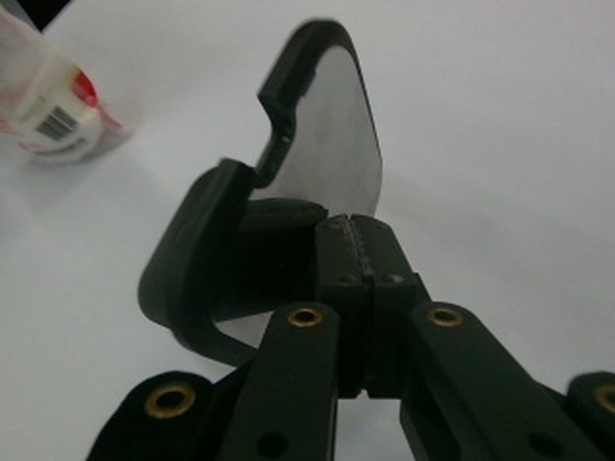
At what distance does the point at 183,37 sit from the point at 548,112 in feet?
1.053

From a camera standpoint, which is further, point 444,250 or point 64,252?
point 64,252

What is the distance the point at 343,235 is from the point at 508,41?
8.91 inches

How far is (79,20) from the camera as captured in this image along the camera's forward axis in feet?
1.595

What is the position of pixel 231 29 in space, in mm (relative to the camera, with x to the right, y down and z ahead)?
(-67, -179, 372)

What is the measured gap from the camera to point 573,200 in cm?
20.5

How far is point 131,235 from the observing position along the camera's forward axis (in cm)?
30.1

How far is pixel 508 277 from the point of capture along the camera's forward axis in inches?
7.87

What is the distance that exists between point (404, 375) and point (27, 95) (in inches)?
12.92

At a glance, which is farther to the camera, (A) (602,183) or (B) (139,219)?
(B) (139,219)

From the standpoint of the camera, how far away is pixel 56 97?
30.6cm

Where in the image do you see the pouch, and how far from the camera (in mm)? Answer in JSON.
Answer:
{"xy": [16, 77], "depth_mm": 287}

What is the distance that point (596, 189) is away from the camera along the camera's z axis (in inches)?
8.00

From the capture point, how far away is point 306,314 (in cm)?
7.5

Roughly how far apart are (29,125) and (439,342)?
13.33 inches

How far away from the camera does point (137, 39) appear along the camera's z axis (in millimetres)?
420

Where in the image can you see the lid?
(333, 125)

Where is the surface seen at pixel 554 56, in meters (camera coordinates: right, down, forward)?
(0.148, -0.104, 0.245)

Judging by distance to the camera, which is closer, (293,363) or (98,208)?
(293,363)
